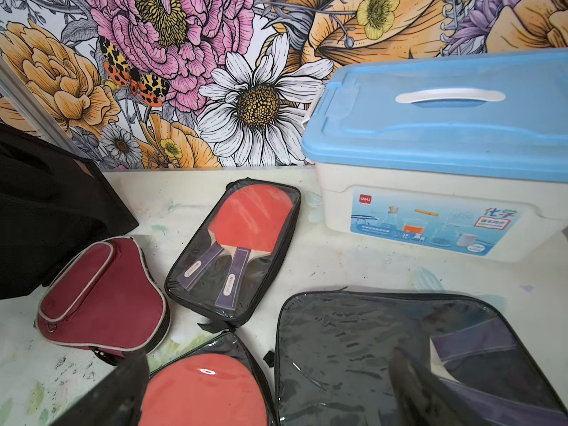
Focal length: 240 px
From the look of it, point <298, 71> is 47.9 centimeters from the camera.
Given the pouch at <355, 349> and point <273, 291>, the farther one from the lens is point <273, 291>.
Point <351, 410> is at a depth of 25.8 centimeters.
Measured from the camera, point <81, 333> is 34.0 centimeters away.
Point <354, 164> is at a depth of 29.9 centimeters.
As the crow flies, point <251, 252> to the pouch at <355, 349> is 20.8 centimeters.
The distance between the lens and point <251, 252> is 41.1 centimeters.
